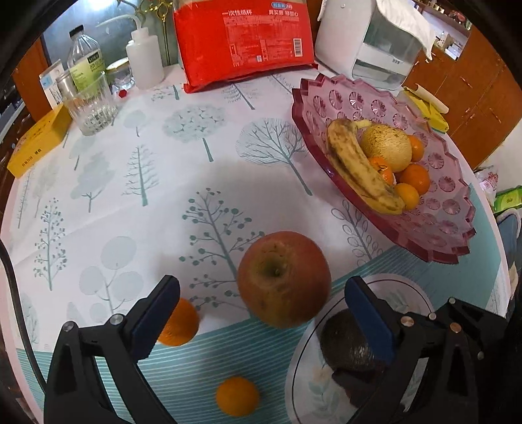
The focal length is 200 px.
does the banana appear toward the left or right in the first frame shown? right
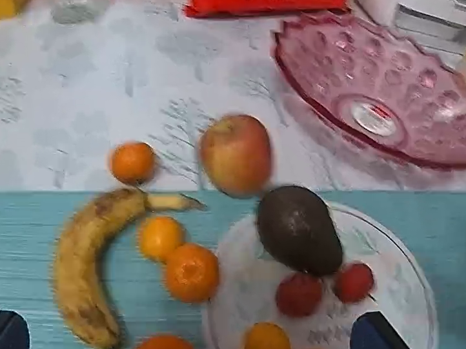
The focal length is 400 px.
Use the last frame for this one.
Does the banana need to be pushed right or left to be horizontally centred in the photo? right
